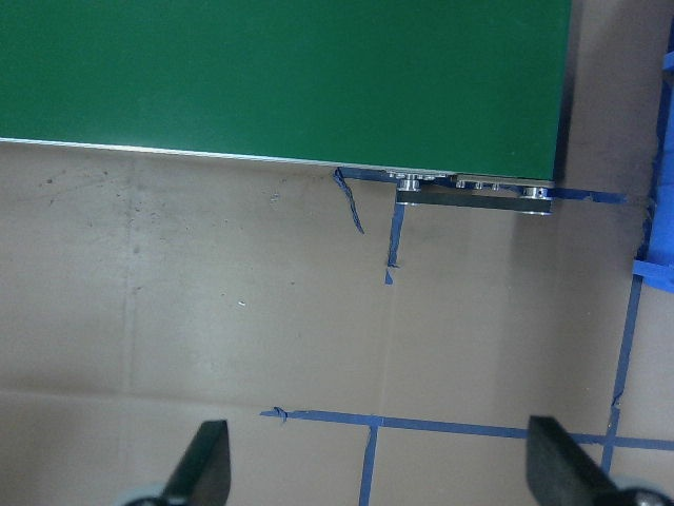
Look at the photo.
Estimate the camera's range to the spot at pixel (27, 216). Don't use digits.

Forty-six centimetres.

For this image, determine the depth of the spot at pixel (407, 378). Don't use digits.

Forty-eight centimetres.

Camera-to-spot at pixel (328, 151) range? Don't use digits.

Thirty-nine centimetres.

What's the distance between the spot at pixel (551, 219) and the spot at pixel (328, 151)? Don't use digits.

Twenty-three centimetres.

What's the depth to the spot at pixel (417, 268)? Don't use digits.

Forty-seven centimetres.

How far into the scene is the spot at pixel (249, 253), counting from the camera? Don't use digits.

Forty-seven centimetres.

